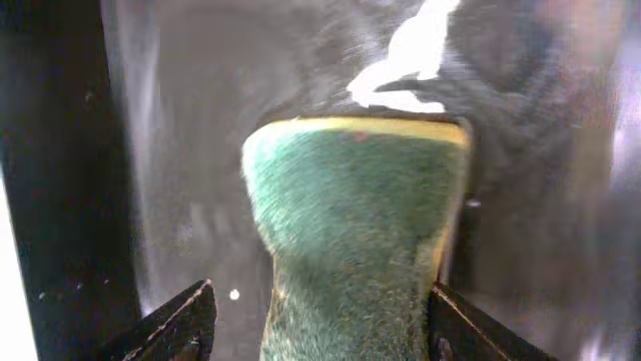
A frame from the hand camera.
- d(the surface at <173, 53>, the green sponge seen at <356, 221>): 3.5 in
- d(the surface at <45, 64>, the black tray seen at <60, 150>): 1.1 in
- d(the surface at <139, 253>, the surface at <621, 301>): 6.5 in
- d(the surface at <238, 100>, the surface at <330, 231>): 2.2 in
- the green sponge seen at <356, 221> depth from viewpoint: 3.5 in
